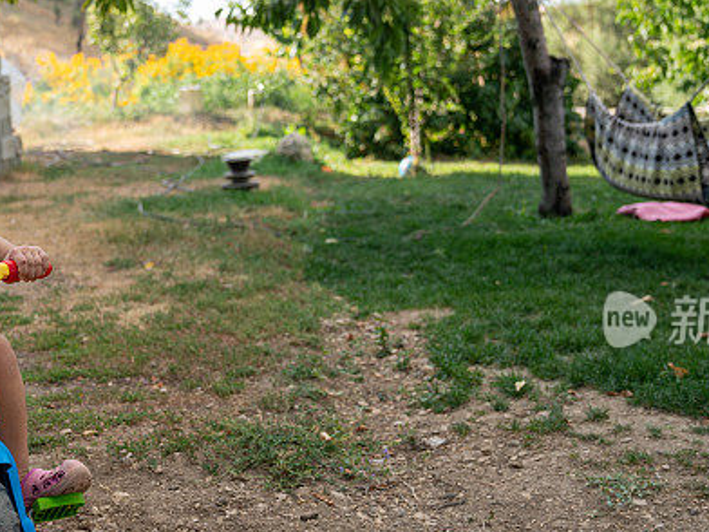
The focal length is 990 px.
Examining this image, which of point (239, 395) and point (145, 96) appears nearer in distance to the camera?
point (239, 395)

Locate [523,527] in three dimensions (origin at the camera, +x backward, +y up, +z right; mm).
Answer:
(-2837, -746, 481)

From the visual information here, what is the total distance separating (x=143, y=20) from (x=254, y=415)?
78.9ft

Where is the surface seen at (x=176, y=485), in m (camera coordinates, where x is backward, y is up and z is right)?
(-3.03, -0.69, -0.56)

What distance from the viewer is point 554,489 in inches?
122

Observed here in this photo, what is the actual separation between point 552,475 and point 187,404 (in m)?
1.41

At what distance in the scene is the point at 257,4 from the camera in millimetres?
6997

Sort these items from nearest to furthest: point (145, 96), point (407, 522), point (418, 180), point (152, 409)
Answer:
point (407, 522), point (152, 409), point (418, 180), point (145, 96)

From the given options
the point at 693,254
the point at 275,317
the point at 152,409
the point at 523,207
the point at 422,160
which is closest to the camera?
the point at 152,409

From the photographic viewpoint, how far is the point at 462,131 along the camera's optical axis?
14.0 meters

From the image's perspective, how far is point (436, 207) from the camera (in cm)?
850

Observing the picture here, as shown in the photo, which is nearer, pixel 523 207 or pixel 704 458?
pixel 704 458

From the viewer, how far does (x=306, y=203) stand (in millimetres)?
9035

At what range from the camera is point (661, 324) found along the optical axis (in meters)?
4.79

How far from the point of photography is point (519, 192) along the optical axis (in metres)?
9.54

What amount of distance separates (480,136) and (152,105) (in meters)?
7.44

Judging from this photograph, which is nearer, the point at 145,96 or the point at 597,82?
the point at 145,96

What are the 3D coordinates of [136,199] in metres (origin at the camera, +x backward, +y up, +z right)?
(-8.97, 0.60, -1.99)

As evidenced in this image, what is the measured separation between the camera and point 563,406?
3.81 m

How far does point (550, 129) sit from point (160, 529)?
534 centimetres

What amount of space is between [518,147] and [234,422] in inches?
455

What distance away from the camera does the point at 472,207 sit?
8.54 m

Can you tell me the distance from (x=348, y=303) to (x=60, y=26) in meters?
38.1
